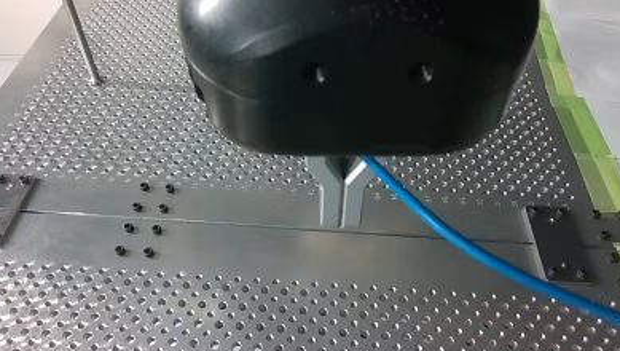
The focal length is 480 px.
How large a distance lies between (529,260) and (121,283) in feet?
1.406

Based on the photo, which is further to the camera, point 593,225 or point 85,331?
point 593,225

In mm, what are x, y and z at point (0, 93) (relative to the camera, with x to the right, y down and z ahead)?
(-435, -115, 683)

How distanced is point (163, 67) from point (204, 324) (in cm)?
42.7

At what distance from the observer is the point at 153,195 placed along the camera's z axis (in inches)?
22.32

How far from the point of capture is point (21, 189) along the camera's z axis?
563 millimetres

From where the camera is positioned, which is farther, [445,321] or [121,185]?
[121,185]

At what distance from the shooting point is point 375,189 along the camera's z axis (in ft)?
1.919

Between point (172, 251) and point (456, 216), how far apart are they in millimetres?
321

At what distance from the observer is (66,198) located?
560 mm

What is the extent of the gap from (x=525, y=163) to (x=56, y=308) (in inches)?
22.06

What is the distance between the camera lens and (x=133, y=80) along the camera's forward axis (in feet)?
2.337

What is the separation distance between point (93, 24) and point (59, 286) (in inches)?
19.49

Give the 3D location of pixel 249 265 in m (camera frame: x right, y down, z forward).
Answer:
(-0.064, 0.095, 0.506)

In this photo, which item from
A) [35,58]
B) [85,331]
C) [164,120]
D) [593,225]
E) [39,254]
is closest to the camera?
[85,331]

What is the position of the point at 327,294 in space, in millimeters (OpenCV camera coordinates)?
(18, 120, 487)

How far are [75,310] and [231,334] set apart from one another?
155 millimetres

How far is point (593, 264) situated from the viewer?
0.521m

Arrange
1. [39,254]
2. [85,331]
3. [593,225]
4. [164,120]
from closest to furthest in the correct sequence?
[85,331] < [39,254] < [593,225] < [164,120]

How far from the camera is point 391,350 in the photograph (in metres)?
0.449

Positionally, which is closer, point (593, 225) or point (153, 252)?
point (153, 252)

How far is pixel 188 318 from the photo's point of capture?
1.526 feet

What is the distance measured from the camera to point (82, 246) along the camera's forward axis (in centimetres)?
51.6
